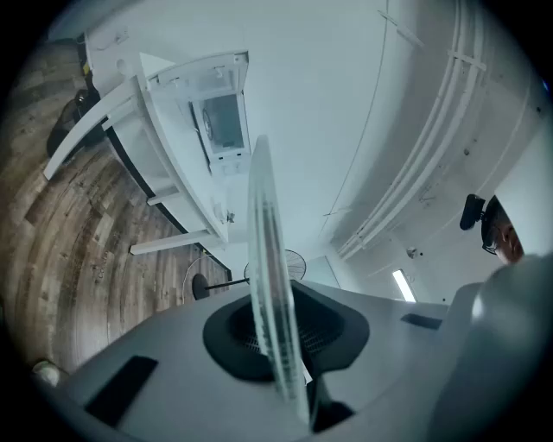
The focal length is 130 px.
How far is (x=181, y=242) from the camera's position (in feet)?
2.23

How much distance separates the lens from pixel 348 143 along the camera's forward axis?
108.9 cm

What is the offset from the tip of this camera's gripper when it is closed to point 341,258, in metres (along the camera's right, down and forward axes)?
(1.493, 0.873, 2.697)

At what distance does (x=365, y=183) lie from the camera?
5.351ft

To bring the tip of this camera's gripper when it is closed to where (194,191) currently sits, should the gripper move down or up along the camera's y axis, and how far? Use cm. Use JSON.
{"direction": "up", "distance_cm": 15.7}

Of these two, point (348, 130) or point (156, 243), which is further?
point (348, 130)

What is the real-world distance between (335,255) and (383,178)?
1955 millimetres

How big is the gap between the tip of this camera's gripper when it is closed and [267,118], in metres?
1.02

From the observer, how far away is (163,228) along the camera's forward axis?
106.6cm

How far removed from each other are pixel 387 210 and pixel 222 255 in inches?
109.44

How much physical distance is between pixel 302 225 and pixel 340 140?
1.31 m

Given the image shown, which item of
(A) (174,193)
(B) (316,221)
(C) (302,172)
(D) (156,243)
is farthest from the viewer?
(B) (316,221)

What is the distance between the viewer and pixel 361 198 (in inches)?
74.94

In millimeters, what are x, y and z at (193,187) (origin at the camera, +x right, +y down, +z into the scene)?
(-308, -116, 427)

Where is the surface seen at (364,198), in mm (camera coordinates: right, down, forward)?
(1436, -335, 1923)

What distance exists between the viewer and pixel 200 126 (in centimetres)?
52.8

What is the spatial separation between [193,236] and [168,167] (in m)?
0.47

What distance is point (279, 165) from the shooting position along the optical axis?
111.1 centimetres

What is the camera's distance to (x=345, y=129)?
96.7cm

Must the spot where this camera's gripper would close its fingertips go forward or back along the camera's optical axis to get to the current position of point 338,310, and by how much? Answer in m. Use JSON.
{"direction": "back", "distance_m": 0.052}

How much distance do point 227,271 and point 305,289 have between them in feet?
9.58

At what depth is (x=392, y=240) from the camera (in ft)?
6.77

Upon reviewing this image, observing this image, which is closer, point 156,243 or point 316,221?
point 156,243

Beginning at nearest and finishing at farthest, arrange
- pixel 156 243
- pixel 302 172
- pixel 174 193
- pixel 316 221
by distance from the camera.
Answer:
pixel 156 243
pixel 174 193
pixel 302 172
pixel 316 221

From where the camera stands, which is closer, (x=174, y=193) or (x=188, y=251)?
(x=174, y=193)

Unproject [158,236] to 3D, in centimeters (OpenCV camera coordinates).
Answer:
(-110.5, 15.8, 96.0)

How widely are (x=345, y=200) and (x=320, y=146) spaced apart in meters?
1.06
